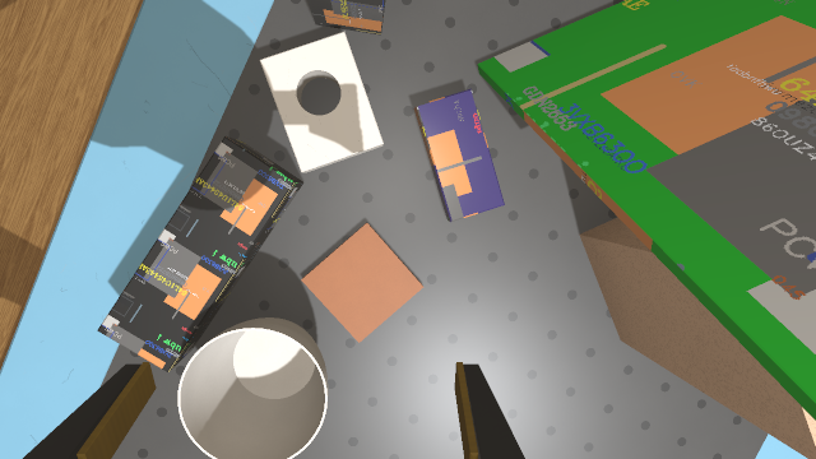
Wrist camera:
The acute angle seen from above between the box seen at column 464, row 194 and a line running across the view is 73°.
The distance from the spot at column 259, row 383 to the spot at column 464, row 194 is 16.0 centimetres.
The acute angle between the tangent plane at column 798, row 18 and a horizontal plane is 51°.
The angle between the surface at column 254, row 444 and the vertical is 8°.
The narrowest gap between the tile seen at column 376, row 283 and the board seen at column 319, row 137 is 3.8 centimetres.
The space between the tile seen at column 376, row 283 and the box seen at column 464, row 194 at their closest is 3.6 centimetres.
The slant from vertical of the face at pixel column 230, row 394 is 17°.
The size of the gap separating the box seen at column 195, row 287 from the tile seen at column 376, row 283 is 2.9 centimetres.
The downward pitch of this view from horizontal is 83°.
